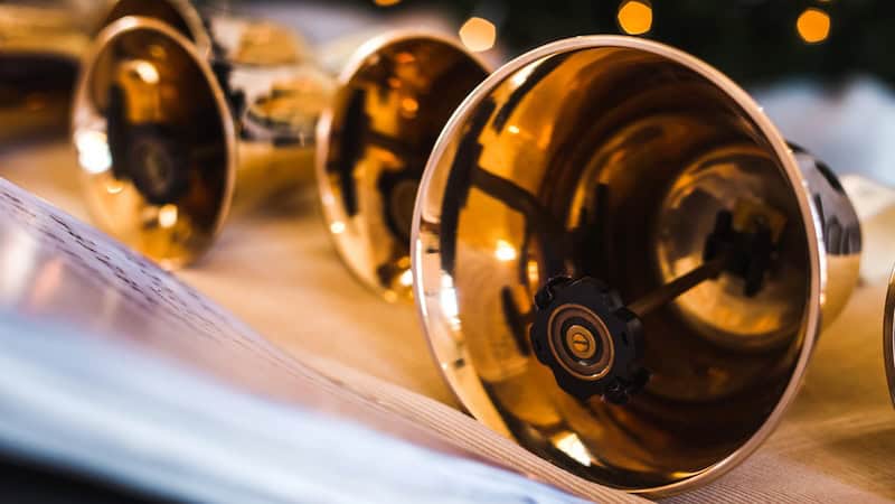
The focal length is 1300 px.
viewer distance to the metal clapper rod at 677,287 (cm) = 37.3
